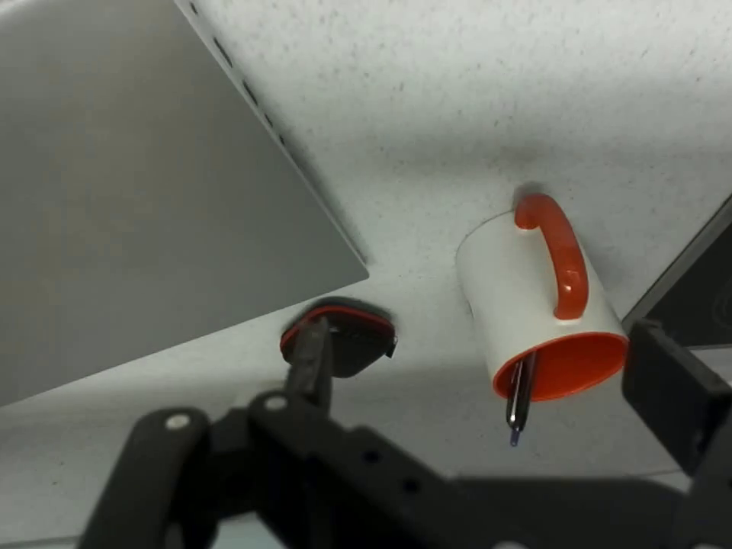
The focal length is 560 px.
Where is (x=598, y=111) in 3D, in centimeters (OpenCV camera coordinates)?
(12.7, -8.9, 30.5)

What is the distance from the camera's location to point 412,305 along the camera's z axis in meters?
0.433

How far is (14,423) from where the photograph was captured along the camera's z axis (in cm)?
49.8

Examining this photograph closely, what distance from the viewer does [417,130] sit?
29.9cm

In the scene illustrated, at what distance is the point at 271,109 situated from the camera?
0.906 ft

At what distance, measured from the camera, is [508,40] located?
26.4 cm

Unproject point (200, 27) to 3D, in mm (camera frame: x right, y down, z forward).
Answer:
(-66, -98, 223)

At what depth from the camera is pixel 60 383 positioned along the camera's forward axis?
417 mm

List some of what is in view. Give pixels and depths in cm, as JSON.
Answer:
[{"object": "pen", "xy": [520, 393], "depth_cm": 34.6}, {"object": "cup", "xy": [512, 282], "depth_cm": 32.9}]

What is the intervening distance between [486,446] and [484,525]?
47.8 centimetres

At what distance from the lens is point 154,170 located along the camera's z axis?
27.2 centimetres

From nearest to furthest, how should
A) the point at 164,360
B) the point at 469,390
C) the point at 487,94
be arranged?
the point at 487,94, the point at 164,360, the point at 469,390

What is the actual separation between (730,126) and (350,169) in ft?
0.736

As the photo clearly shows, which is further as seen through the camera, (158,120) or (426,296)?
(426,296)

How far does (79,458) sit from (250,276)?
0.911 ft

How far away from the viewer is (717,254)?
0.423 metres

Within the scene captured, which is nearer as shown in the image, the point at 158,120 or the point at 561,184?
the point at 158,120

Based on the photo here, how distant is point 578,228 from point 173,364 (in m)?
0.328
